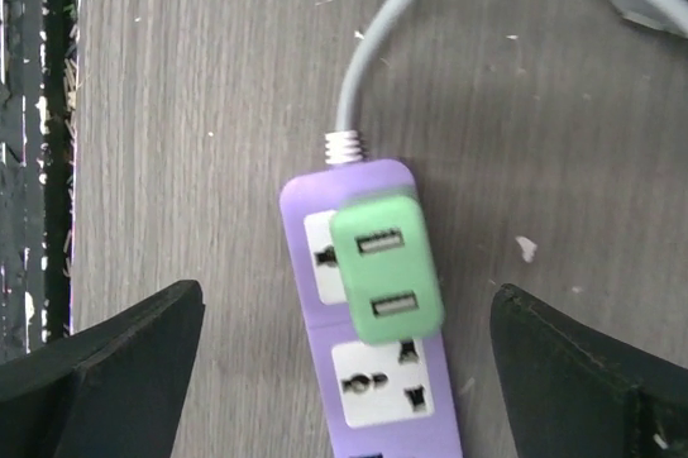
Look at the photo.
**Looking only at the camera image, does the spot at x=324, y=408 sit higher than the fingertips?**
no

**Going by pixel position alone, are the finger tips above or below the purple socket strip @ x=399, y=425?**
above

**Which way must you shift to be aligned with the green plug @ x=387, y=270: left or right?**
right

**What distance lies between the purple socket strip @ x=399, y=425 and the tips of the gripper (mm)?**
~81 millimetres

